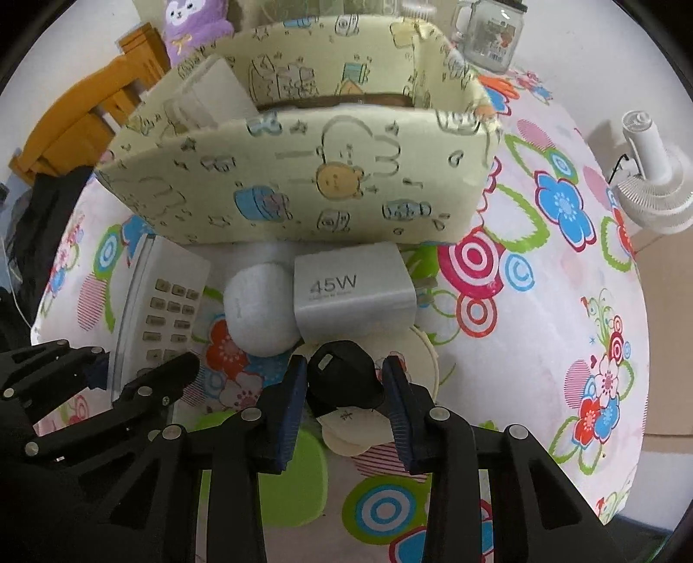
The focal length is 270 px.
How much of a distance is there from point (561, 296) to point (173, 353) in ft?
0.849

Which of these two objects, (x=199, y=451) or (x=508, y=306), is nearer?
(x=199, y=451)

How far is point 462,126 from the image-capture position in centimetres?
7.2

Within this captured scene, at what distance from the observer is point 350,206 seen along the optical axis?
12.2 cm

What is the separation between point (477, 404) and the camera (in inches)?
5.43

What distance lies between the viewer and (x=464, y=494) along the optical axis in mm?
43

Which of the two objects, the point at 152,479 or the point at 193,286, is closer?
the point at 152,479

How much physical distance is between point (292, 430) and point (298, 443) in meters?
0.065

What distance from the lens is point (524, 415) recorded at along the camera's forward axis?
0.435ft

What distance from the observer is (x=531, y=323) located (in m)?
0.149

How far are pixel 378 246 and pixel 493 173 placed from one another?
138 mm

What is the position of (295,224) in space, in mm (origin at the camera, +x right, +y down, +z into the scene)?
(-27, -39, 141)

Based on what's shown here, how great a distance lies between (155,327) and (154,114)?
5.41 inches

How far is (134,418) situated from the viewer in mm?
70

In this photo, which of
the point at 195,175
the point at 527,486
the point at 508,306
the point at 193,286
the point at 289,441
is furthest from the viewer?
the point at 508,306

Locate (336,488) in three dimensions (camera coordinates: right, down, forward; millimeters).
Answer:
(-5, 114, 128)

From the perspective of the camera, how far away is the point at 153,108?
0.351 ft

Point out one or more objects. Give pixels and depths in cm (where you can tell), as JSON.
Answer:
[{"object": "white oval earbud case", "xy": [259, 312], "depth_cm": 13.9}, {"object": "black key fob", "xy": [344, 374], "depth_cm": 11.8}, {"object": "round cream coaster", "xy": [415, 359], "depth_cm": 13.9}, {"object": "pale yellow cartoon-print storage box", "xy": [302, 186], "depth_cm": 10.7}, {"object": "glass jar", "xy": [489, 34]}, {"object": "white desk fan", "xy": [653, 173]}]
